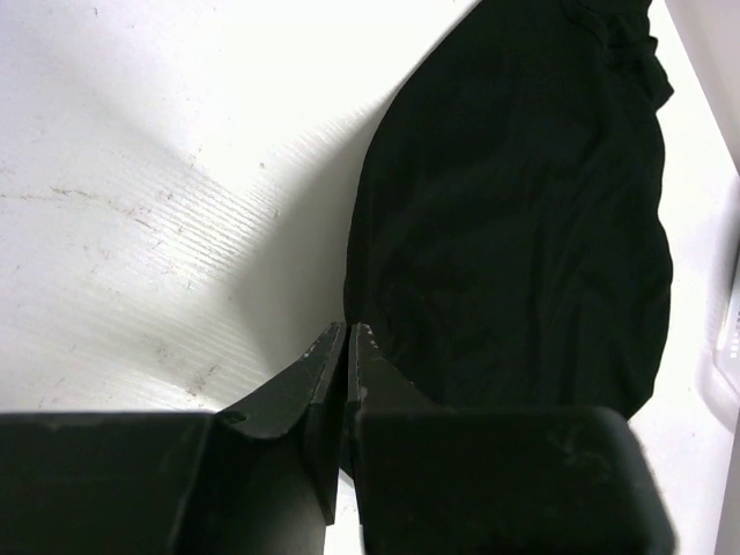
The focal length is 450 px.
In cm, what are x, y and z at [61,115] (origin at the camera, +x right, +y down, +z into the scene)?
(-11.3, -6.4, 16.8)

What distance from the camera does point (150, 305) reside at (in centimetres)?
19.0

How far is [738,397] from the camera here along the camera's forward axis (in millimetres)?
687

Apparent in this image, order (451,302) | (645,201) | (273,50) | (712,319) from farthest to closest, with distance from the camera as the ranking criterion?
(712,319), (645,201), (451,302), (273,50)

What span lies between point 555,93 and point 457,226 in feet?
0.512

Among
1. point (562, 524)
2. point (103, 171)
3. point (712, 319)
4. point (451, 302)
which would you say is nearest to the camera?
point (562, 524)

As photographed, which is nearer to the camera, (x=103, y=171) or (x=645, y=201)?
(x=103, y=171)

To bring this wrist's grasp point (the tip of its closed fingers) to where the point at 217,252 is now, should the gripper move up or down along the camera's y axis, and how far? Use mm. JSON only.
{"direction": "up", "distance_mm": 31}

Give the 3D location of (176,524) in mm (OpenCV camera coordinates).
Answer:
(-12, 16, 29)

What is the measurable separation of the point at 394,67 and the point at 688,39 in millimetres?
468

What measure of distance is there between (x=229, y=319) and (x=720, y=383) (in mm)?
730

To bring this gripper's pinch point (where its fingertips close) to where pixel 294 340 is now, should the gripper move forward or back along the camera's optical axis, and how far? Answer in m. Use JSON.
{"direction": "forward", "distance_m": 0.081}

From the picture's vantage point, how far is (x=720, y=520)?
66.8 centimetres

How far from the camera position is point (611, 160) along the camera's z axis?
40.9cm

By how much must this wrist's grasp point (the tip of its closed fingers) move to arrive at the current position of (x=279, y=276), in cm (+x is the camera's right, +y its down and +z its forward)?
(-3.6, -2.0, 7.5)

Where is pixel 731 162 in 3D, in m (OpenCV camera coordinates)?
(0.520, -0.171, 0.627)

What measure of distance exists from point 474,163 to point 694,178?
416mm

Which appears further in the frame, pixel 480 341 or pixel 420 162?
pixel 480 341

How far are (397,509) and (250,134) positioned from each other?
0.689ft

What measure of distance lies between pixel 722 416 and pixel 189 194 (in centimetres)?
78.8

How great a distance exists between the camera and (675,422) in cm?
54.4

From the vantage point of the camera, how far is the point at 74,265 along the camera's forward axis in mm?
173

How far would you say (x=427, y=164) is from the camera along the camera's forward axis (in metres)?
0.278

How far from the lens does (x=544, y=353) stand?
1.195 ft

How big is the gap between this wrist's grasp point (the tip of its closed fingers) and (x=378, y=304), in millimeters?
112

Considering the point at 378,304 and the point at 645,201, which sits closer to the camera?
the point at 378,304

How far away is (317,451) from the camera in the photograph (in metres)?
0.073
